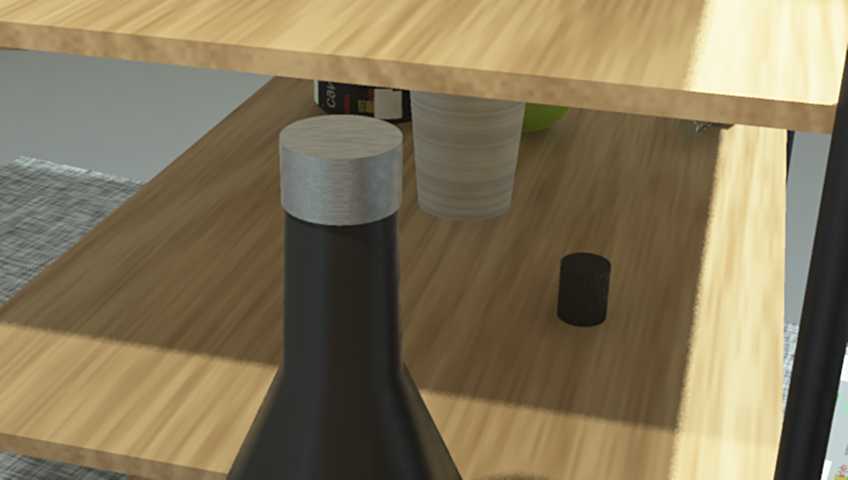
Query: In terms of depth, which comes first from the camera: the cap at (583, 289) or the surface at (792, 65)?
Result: The surface at (792, 65).
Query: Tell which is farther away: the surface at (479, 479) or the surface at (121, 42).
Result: The surface at (479, 479).
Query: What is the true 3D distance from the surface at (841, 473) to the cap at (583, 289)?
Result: 0.210 m.
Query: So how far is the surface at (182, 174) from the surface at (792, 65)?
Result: 0.379 m.
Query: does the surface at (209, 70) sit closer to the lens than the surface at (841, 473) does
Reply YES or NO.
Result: NO.
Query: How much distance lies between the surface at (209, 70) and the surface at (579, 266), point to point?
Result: 3.025 m.
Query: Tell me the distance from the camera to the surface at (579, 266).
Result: 0.516 m.
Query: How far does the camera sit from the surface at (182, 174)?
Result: 0.655 m.
